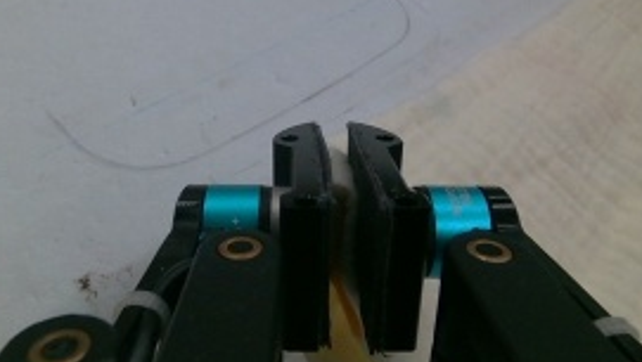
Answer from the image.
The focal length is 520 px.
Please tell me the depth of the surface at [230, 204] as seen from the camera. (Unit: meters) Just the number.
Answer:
0.084
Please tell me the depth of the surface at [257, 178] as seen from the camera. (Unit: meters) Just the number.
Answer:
0.147
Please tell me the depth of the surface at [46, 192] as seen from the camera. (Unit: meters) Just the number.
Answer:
0.129
